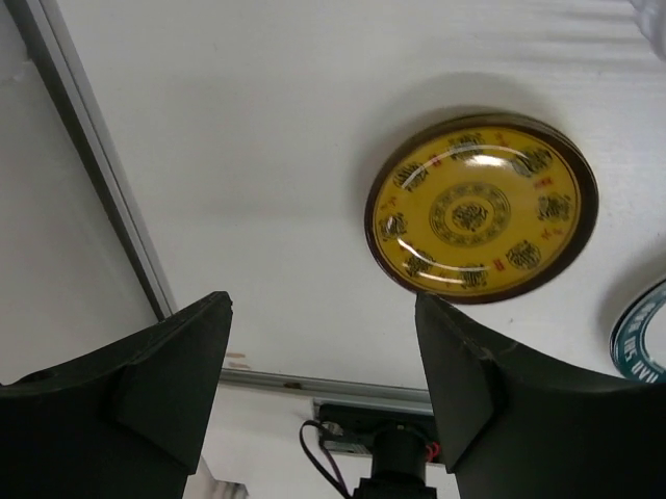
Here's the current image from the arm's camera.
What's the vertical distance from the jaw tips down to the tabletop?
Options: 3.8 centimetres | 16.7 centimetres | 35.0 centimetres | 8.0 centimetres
16.7 centimetres
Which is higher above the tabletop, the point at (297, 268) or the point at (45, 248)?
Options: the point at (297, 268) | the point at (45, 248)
the point at (45, 248)
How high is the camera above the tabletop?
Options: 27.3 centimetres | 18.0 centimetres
27.3 centimetres
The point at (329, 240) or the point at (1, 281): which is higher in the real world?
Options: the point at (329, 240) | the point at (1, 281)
the point at (1, 281)
